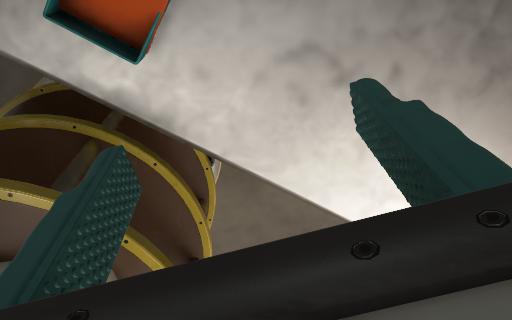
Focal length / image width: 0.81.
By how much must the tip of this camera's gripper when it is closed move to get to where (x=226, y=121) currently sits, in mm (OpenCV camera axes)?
(-40, -51, 472)

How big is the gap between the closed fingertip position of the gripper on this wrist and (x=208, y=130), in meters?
0.483

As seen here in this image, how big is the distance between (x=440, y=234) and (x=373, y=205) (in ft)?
2.299

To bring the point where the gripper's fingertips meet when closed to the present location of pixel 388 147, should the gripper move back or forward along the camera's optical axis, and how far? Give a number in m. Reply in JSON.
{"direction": "back", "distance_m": 0.046}

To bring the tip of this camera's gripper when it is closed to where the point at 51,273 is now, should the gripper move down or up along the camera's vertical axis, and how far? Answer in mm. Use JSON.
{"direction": "down", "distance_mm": 40}

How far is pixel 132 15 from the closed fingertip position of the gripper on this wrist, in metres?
0.434

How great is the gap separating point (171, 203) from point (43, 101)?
1.299ft

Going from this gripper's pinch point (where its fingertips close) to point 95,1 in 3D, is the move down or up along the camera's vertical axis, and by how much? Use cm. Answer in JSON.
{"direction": "up", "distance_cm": 19.7}

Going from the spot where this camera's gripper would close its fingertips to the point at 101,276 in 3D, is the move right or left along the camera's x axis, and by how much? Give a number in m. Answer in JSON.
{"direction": "left", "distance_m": 0.044}

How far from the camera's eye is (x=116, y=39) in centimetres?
59.1

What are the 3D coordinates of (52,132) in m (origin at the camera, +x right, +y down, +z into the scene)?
(-0.342, -0.046, 0.700)

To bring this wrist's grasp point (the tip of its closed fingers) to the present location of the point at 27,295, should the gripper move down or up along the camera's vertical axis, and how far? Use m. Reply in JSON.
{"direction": "down", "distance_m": 0.043}

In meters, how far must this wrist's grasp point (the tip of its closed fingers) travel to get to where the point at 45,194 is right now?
0.410

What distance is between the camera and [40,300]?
7.9 cm

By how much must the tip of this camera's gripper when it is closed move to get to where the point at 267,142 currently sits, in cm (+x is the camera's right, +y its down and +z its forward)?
(2.5, -1.9, 49.1)

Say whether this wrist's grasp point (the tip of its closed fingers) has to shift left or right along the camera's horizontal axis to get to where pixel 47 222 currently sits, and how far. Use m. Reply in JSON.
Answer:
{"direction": "left", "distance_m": 0.060}

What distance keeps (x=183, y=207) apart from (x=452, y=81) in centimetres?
50.5

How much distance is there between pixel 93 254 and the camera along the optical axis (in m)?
0.133

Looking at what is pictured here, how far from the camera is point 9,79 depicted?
4.332 feet

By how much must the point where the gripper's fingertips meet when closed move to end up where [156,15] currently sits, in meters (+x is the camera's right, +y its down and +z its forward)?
(-0.122, -0.178, 0.355)
